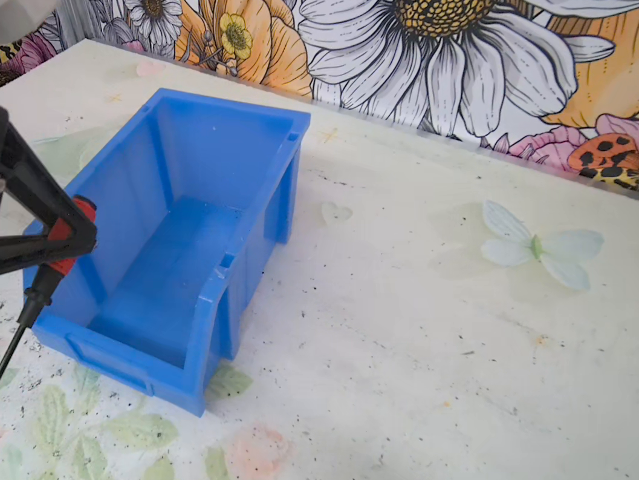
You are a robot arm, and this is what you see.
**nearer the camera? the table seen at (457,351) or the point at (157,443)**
point at (157,443)

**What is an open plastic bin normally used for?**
It is normally used for storing and sorting small items.

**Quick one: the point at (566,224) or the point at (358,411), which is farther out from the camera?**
point at (566,224)

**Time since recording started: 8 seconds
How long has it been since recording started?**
It has been 8 seconds since recording started.

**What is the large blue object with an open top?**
It is a plastic storage bin.

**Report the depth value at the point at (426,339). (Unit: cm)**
36.9

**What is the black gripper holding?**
It is holding a red and black tool with a thin dark shaft, like a screwdriver.

